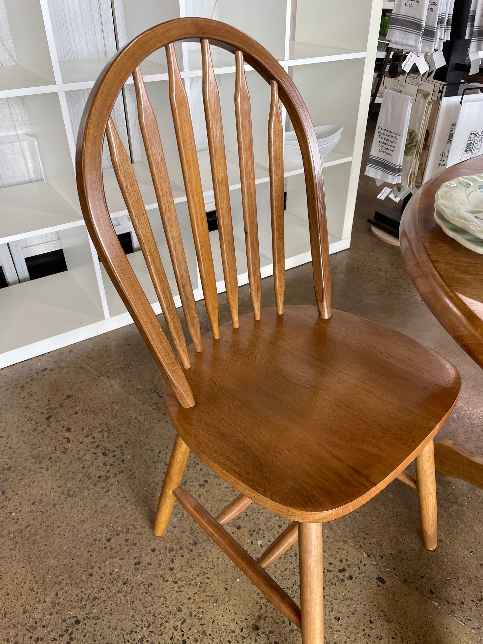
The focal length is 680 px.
### In the real world, how long is the chair backrest in metres?
0.560

### Grasp planning: width of the chair backrest in metres?
0.350

### Let me know the depth of the wooden spindle seen at (192, 186). I need it in metres.
1.007

### Is the chair seat seen at (312, 409)'s width under 0.2 metres?
No

